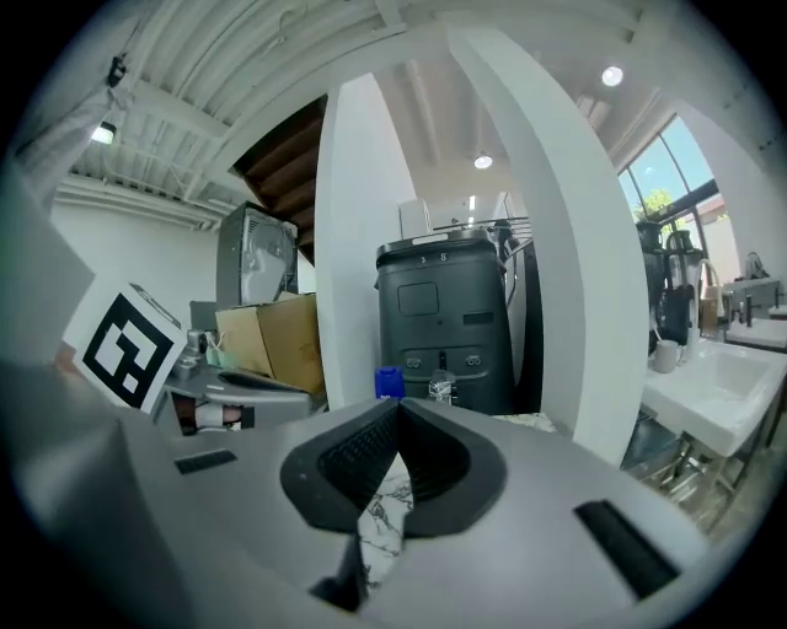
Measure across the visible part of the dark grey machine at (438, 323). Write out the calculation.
Physical size ≈ 51.6 cm
Edges: (380, 327), (506, 320)
Size in the image = sqrt((506 - 380)^2 + (327 - 320)^2) = 126 px
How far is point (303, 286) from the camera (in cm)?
262.4
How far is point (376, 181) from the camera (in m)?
1.29
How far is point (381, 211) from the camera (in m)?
1.36
